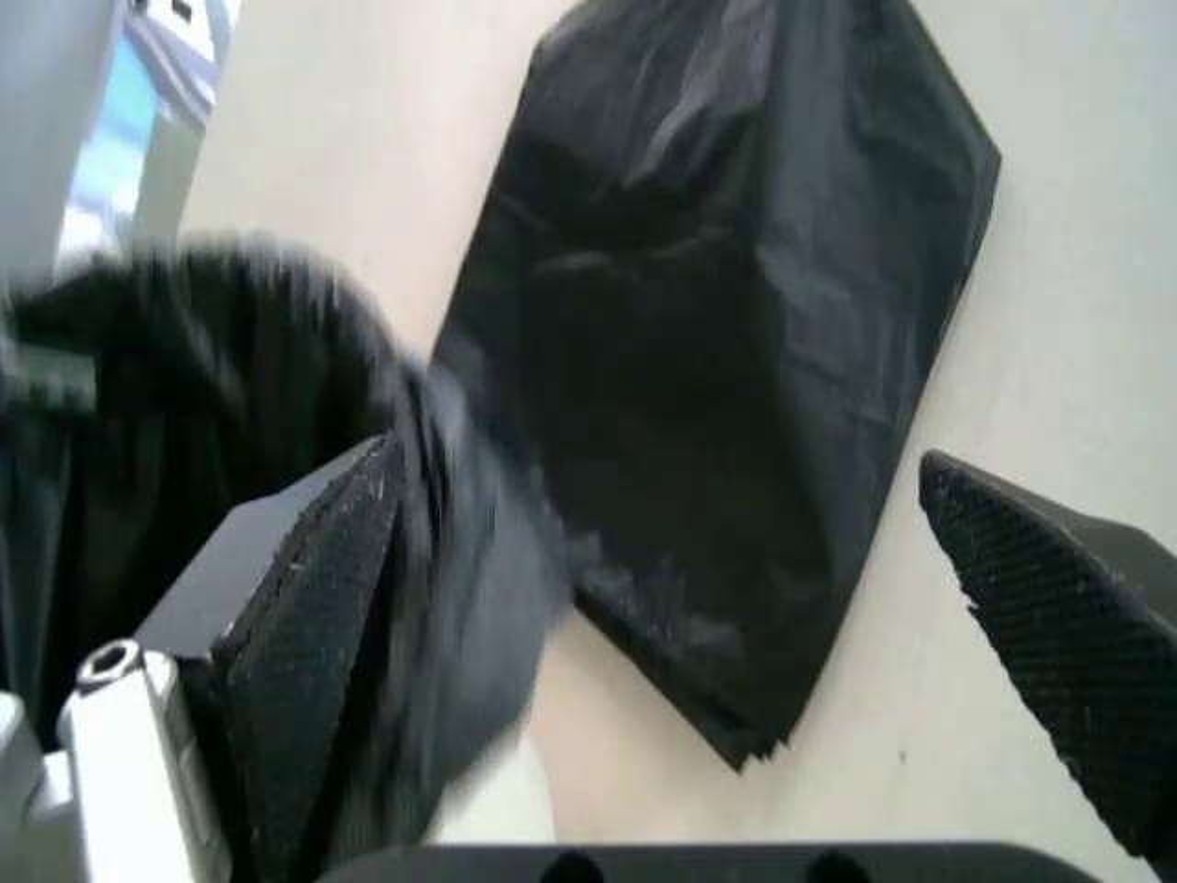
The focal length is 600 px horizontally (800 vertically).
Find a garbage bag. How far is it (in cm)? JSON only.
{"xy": [732, 221], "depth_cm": 35.2}
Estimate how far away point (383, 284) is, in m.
0.51
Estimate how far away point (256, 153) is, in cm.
59.7
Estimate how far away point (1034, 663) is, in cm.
8.9
